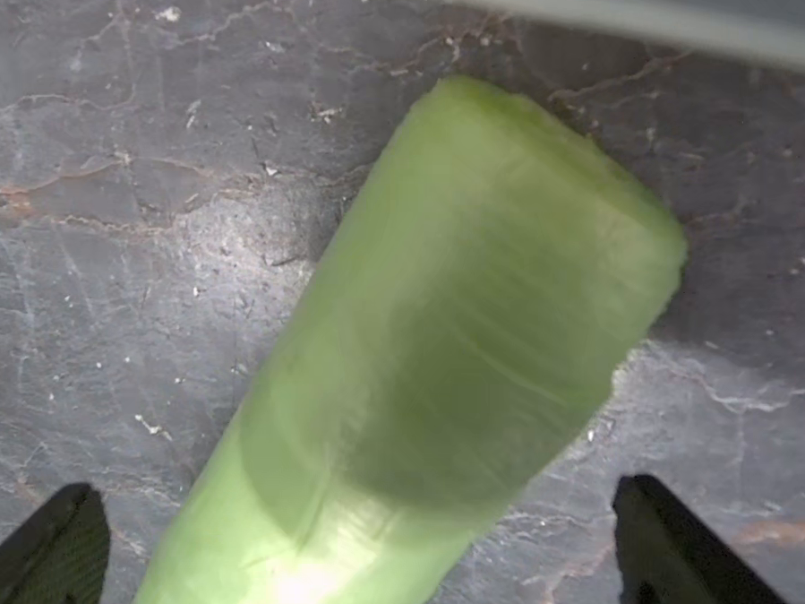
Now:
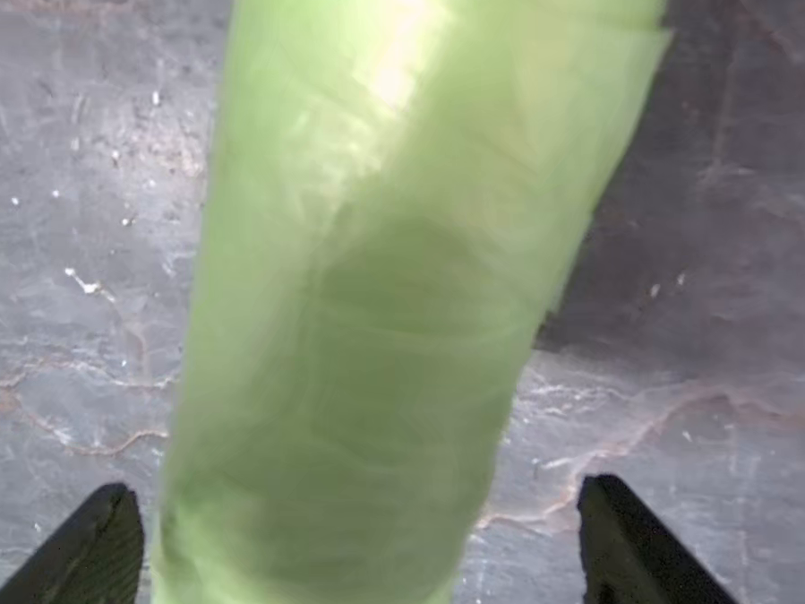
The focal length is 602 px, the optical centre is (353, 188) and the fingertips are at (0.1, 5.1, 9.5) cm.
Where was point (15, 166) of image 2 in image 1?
[98, 340]
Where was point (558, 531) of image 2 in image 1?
out of view
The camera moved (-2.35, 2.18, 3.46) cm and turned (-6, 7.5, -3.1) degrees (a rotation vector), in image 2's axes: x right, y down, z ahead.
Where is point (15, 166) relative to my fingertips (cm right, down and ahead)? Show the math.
Match in image 1: (98, 340)
Lens distortion: small, but non-square pixels can throw off triangulation
Estimated depth ~ 12.3 cm
Right of the camera = (x - centre x) * depth / focal length = (15 - 353) * 12.3 / 602 = -6.9 cm
Down from the camera = (y - centre y) * depth / focal length = (166 - 188) * 12.3 / 602 = -0.4 cm
From the fingertips = (right, down, depth) - fingertips = (-6.9, -0.4, 12.3) - (0.1, 5.1, 9.5) = (-7.0, -5.5, 2.8) cm
Between the fingers? no
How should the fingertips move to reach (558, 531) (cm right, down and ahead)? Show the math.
Match in image 1: out of view, so can't triangulate
Estimated depth ~ 13.4 cm
Right of the camera ~ 4.6 cm
Down from the camera ~ 7.1 cm
From the fingertips = (right, down, depth) - fingertips = (4.6, 7.1, 13.4) - (0.1, 5.1, 9.5) = (4.5, 2.0, 3.9) cm
Between the fingers? no
